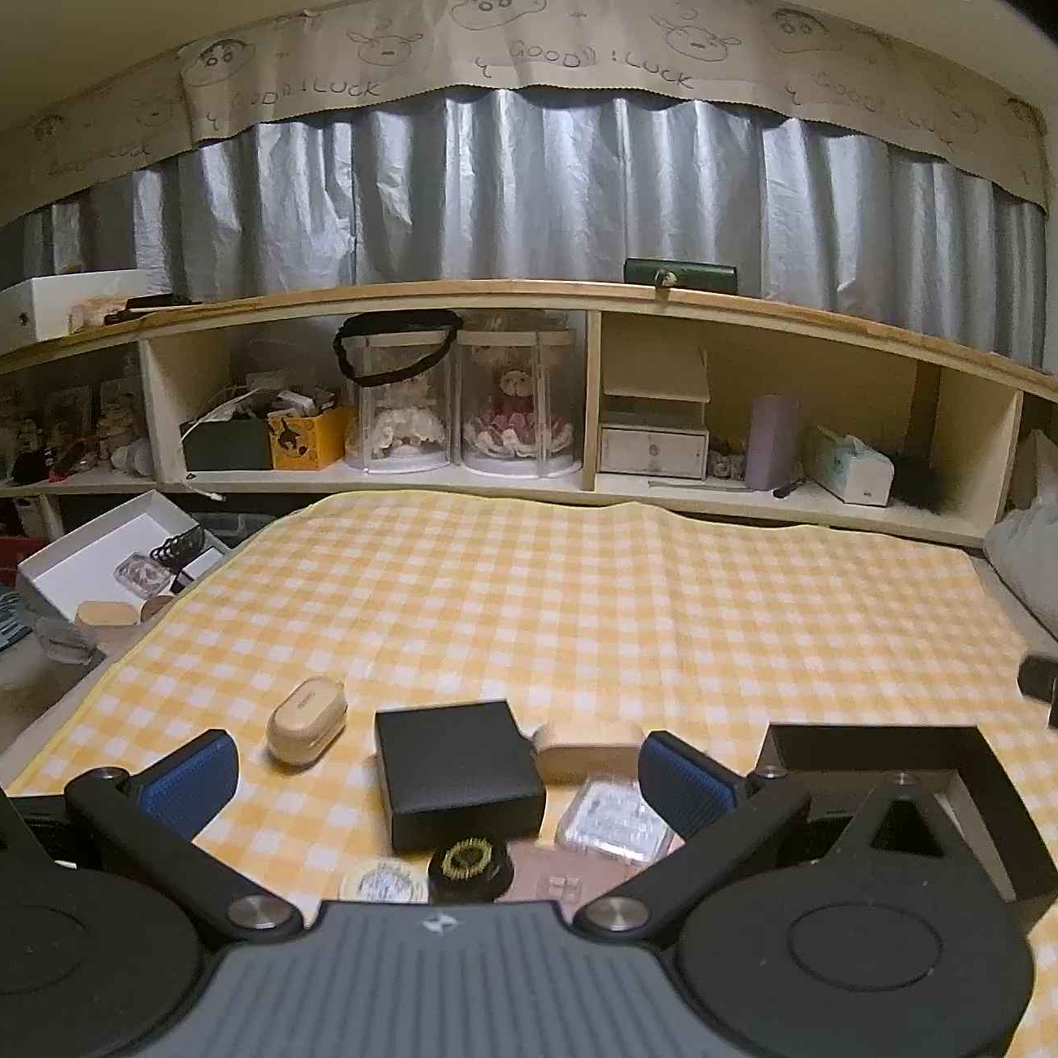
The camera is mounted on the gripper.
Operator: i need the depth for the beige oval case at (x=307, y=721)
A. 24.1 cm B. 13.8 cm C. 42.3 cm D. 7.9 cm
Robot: C.
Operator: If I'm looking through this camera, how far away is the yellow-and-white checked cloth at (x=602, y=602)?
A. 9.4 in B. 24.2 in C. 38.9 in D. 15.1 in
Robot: B.
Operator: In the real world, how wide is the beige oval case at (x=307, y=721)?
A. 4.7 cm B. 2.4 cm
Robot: A.
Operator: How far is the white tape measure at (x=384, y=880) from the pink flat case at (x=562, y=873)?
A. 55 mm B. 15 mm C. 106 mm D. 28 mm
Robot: C.
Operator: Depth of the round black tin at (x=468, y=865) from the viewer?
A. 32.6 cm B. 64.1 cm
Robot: A.
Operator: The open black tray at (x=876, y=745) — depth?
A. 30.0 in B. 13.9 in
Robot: B.
